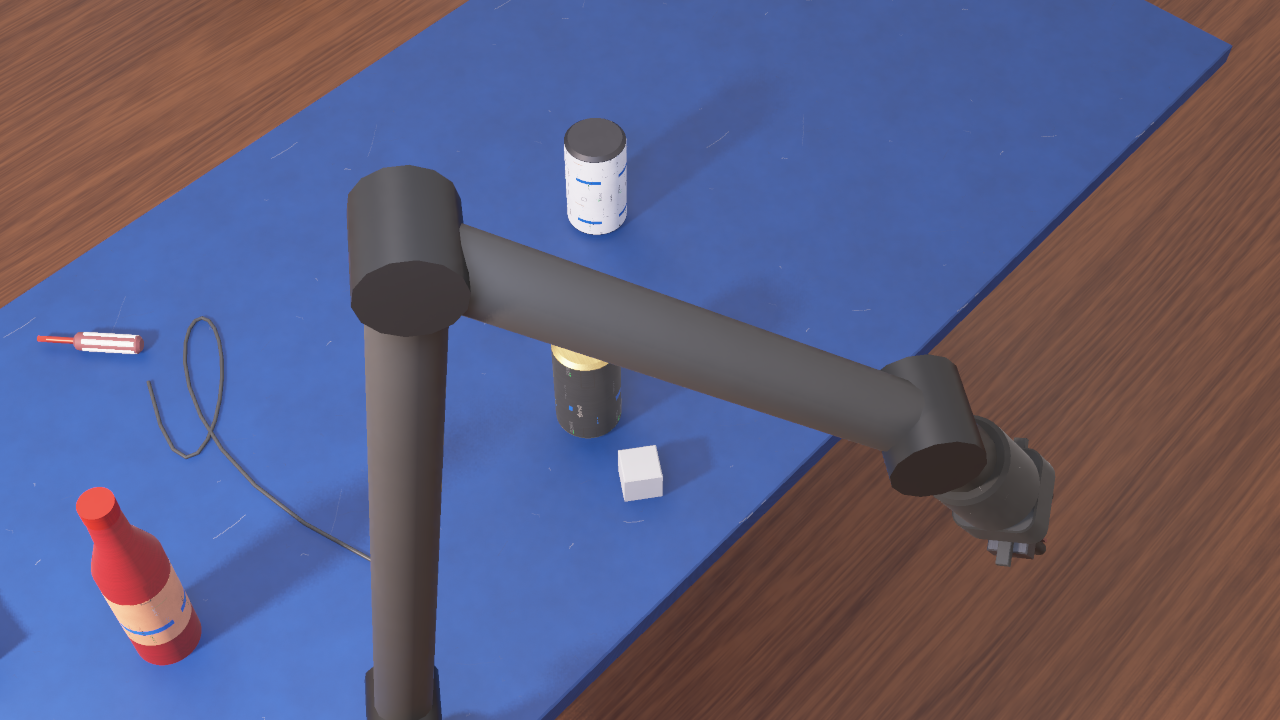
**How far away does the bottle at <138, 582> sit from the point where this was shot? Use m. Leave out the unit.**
1.24

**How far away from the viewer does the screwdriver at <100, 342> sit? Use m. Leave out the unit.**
1.55

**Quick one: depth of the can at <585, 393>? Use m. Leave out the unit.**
1.44

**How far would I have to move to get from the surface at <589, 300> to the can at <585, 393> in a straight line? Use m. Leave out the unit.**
0.66

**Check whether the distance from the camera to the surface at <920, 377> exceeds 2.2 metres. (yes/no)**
no

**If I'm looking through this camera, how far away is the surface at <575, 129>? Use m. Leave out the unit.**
1.59

